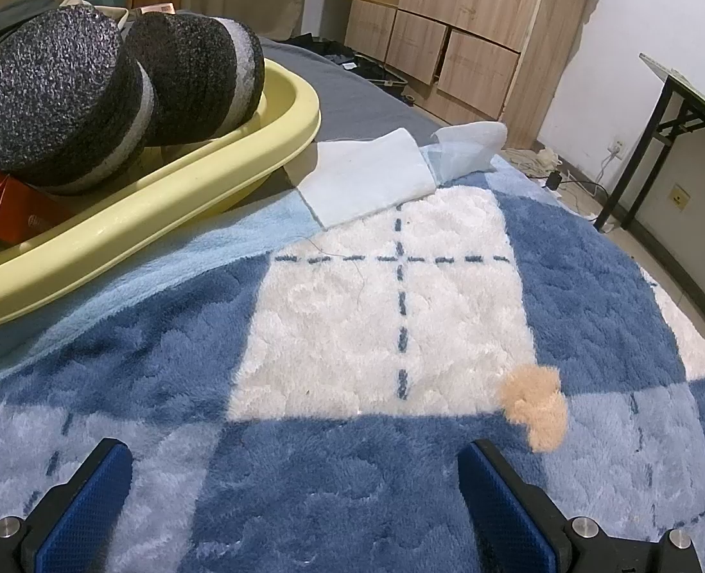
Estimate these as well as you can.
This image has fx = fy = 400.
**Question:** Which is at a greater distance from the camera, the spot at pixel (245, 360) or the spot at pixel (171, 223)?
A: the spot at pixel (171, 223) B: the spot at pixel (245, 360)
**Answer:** A

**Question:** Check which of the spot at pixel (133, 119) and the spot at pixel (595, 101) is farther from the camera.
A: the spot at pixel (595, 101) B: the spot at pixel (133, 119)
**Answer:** A

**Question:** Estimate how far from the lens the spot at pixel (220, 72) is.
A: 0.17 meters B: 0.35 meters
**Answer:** A

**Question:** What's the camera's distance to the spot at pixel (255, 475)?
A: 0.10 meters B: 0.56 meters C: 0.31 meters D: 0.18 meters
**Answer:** A

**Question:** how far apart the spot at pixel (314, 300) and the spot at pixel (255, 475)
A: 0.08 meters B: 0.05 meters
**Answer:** A

